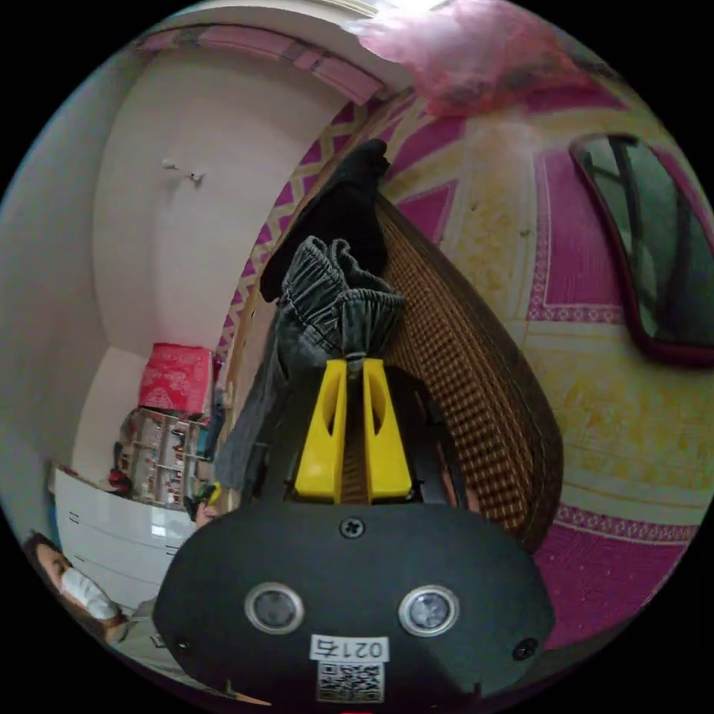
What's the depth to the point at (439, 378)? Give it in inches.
7.8
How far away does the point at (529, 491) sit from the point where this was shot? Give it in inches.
4.1
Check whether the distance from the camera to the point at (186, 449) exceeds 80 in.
yep
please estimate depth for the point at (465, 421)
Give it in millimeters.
165
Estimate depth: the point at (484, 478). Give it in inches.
5.3
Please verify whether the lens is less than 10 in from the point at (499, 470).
yep
